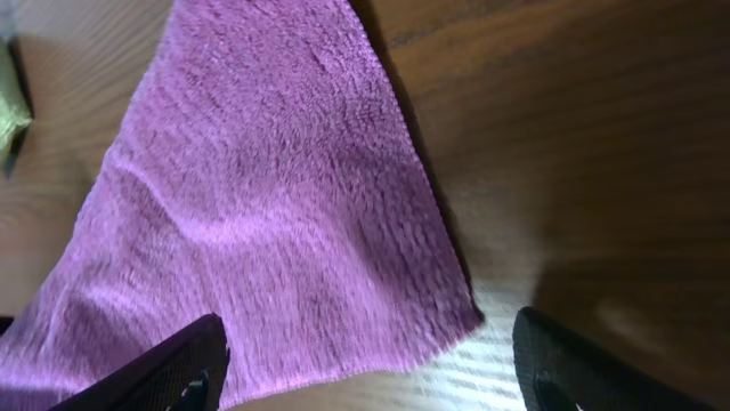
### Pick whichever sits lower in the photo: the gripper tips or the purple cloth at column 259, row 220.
The gripper tips.

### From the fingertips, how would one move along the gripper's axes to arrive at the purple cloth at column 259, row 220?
Left: 0.041 meters, up: 0.003 meters, forward: 0.061 meters.

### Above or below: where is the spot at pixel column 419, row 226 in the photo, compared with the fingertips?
Above.

